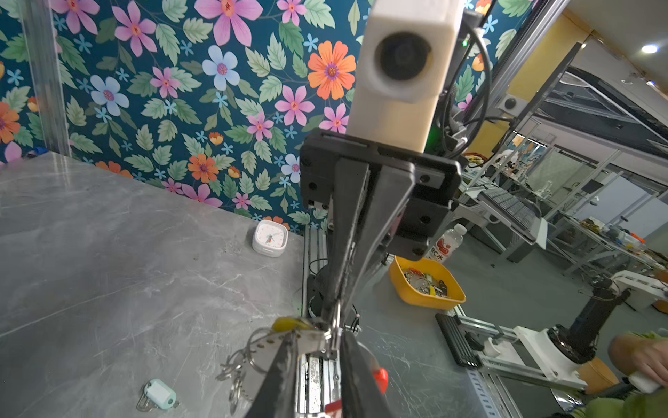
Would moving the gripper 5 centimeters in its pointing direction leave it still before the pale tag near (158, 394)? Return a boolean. True
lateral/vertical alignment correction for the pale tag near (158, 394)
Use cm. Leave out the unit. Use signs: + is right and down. [-23.5, 29.1]
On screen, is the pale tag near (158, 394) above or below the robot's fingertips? Below
